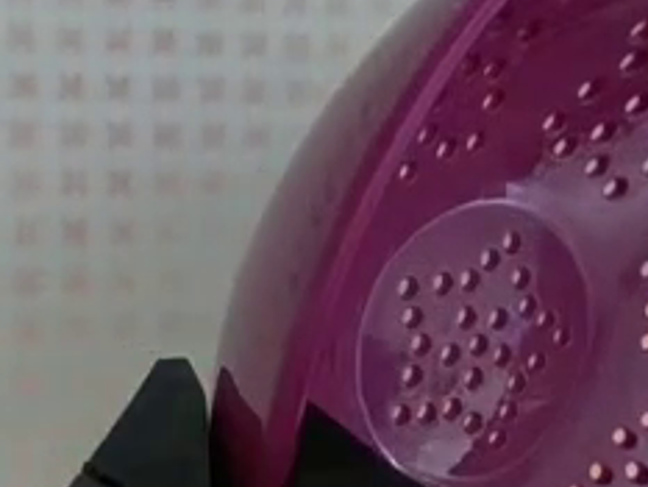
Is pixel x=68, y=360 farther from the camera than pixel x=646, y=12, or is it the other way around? pixel x=68, y=360
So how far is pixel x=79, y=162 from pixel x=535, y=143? about 0.099 m
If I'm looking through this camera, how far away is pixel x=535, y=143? about 0.153 m
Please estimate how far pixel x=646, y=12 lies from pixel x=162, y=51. about 0.108 m
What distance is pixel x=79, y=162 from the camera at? about 0.198 m
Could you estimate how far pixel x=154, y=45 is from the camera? about 0.207 m
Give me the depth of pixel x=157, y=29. about 0.208 m
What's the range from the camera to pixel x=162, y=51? about 0.208 m
